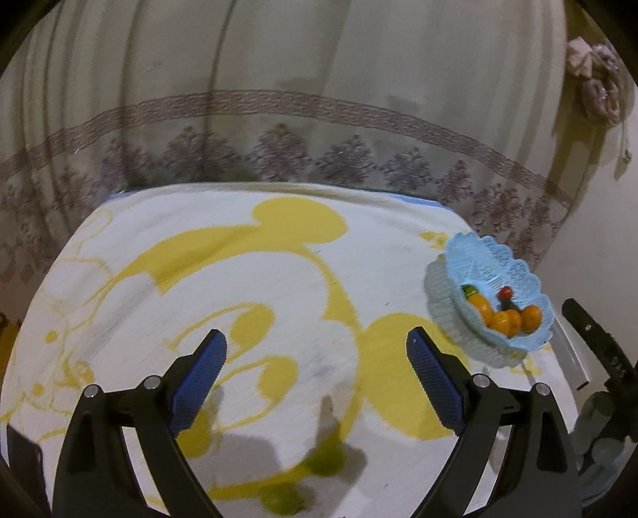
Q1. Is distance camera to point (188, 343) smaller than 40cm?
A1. Yes

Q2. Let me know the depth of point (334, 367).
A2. 22.4cm

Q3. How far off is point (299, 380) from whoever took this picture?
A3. 20.9cm

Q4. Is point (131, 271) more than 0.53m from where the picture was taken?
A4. No

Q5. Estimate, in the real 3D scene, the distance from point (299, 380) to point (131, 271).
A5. 24.1cm

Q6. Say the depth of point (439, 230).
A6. 41.6cm

